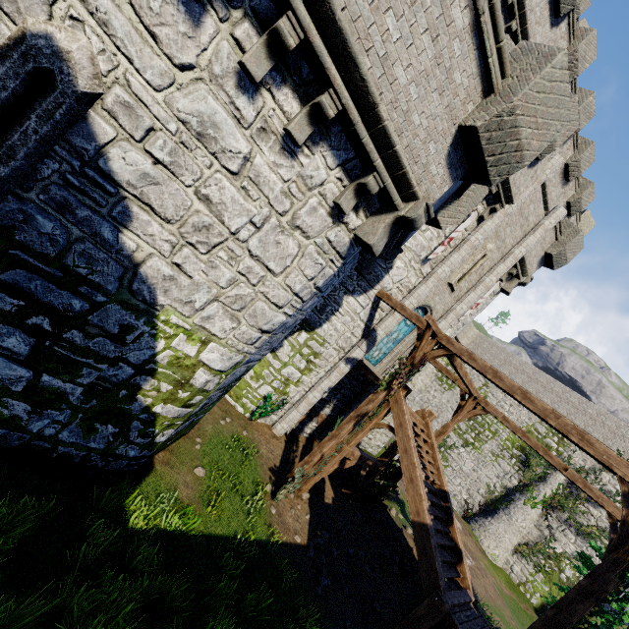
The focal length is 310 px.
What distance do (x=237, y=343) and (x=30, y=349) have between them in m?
3.26

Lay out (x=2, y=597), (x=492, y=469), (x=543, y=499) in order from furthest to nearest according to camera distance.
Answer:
1. (x=492, y=469)
2. (x=543, y=499)
3. (x=2, y=597)

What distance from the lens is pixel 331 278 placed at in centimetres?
743

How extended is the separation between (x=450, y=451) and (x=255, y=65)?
37873mm

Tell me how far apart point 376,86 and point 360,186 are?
1.49 meters

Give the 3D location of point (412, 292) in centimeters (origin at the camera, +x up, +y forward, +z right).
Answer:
(97, 1374, 427)

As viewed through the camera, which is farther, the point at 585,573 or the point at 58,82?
the point at 585,573

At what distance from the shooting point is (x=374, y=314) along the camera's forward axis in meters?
13.8

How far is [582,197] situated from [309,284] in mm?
23357

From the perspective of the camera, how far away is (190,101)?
430 cm

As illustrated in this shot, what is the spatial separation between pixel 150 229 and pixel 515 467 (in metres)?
36.8

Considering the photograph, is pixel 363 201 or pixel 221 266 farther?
pixel 363 201

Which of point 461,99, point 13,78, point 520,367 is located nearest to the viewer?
point 13,78

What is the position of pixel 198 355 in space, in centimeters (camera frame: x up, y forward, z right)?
(-81, 626, -232)

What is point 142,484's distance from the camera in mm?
7012

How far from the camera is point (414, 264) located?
13336 millimetres

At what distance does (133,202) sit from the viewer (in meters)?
4.58

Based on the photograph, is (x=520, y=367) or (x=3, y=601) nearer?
(x=3, y=601)

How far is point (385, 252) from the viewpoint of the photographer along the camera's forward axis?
27.6 feet

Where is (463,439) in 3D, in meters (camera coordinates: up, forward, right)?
(-13.42, 33.69, 15.95)

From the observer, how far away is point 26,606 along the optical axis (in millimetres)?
4215

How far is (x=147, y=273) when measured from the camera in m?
5.13

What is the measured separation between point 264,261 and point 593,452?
8.14 meters
